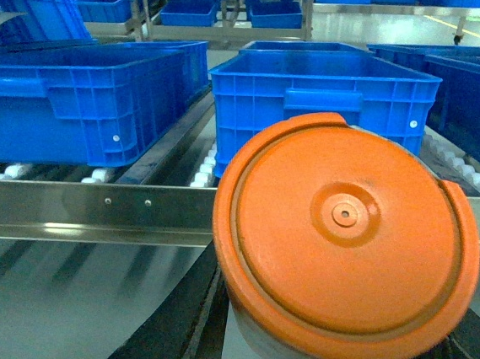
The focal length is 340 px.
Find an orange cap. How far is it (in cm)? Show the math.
Pixel: (347, 249)
Endpoints: (220, 183), (466, 307)
Size in the image = sqrt((466 - 220)^2 + (307 - 183)^2) = 275 px
Real size: about 5.0 cm
Distance from the camera = focal length * real size / size in the image = 340 * 5.0 / 275 = 6.2 cm
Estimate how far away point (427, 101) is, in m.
0.46
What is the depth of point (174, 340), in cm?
6.0
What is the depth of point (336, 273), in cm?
6.3
